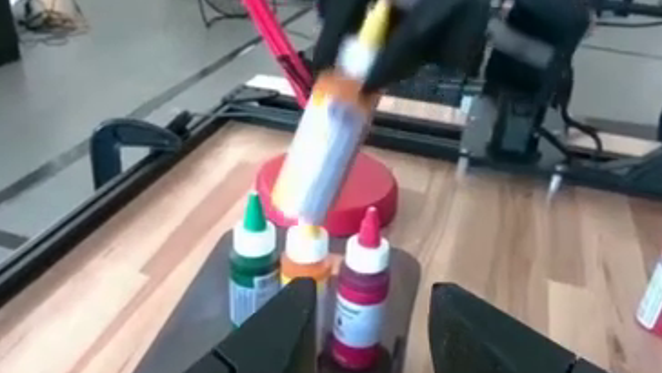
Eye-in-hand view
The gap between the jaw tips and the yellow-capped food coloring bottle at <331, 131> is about 7.7 inches.
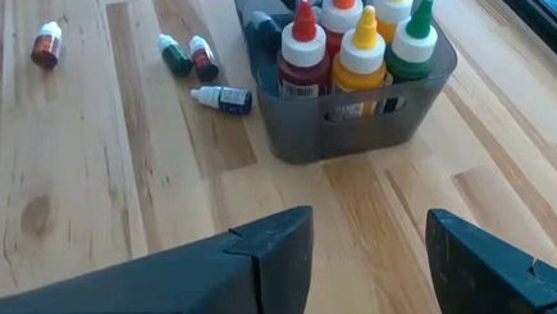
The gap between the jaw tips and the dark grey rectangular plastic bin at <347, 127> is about 7.1 inches.
